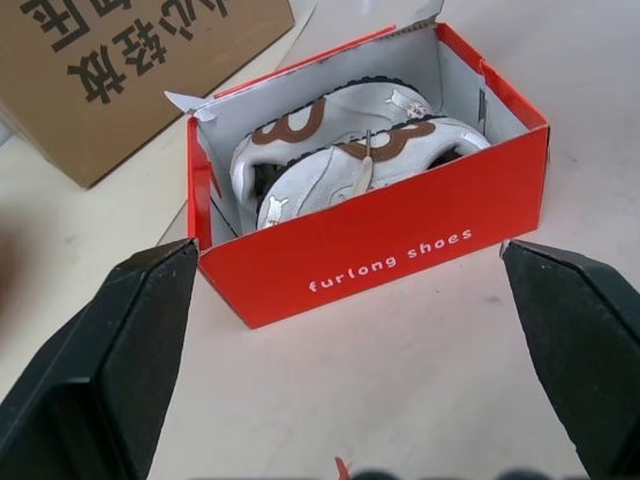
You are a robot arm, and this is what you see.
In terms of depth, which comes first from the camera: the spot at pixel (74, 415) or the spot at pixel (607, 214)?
spot at pixel (74, 415)
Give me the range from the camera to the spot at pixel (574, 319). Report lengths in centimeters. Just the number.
7.8
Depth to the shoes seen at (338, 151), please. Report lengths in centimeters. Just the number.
27.1
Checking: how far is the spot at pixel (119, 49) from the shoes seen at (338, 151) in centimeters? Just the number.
29.7
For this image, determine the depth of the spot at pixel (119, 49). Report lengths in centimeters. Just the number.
43.5
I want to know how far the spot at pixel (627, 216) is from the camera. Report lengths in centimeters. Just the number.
25.9
